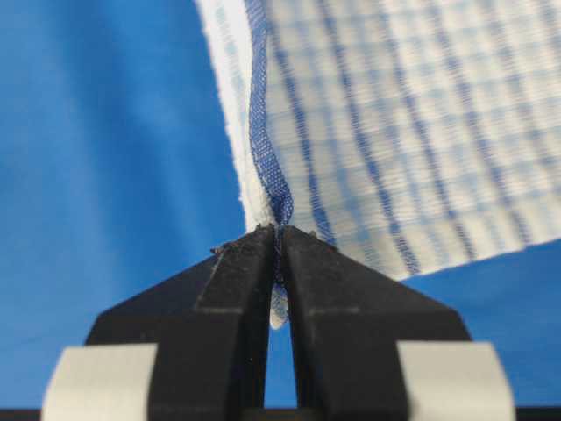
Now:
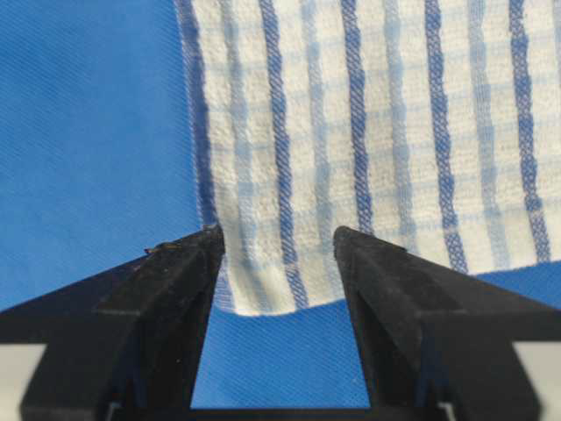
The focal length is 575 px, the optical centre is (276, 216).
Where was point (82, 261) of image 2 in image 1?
[32, 308]
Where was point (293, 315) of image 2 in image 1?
hidden
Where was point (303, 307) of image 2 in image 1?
hidden
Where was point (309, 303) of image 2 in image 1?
hidden
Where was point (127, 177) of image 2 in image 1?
[65, 239]
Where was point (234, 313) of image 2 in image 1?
hidden
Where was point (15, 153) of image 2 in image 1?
out of view
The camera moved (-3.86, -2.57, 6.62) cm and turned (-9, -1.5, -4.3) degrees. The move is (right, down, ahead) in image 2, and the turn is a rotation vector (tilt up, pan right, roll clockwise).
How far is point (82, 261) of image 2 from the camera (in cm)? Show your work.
Match in image 1: (32, 308)
Lens distortion: small
Without the rotation = (32, 308) rotated by (9, 1.5, 4.3) degrees = (49, 199)
Parallax in y = 199 - 261 = -62 px
Pixels from centre = 199 - 216 = -17 px
Depth = (focal length * move down - pixels from centre * move ahead) / parallax = (575 * (-2.57) - (-17) * 6.62) / (-62) = (-1477.75 - (-112.54)) / (-62) = -1365.21 / (-62) = 22.0 cm
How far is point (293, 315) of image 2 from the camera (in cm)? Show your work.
Match in image 1: hidden, so can't triangulate
Depth: about 21.4 cm
